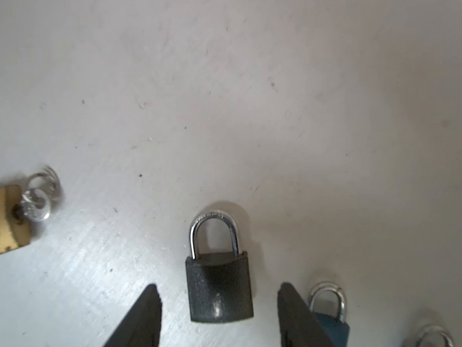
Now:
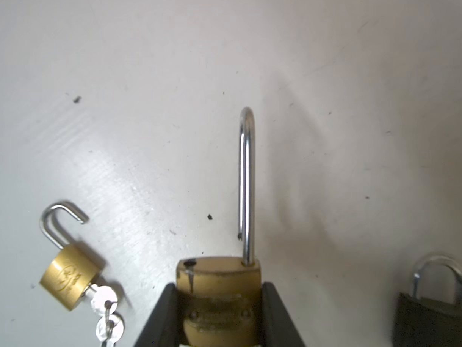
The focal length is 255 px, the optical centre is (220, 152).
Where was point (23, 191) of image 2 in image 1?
out of view
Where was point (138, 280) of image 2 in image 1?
out of view
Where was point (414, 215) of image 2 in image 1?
[184, 178]
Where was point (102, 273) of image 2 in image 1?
out of view
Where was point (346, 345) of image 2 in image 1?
hidden
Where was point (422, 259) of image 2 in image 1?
[201, 217]
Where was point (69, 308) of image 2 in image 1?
out of view
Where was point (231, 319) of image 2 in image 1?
moved
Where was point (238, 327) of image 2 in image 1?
moved
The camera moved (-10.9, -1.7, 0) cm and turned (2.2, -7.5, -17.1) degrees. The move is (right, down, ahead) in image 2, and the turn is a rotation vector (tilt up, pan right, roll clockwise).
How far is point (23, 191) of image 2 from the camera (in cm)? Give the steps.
Match in image 1: out of view, so can't triangulate
Depth ≈ 15.8 cm
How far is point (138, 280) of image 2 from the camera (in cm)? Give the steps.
Match in image 1: out of view, so can't triangulate
Depth ≈ 14.8 cm
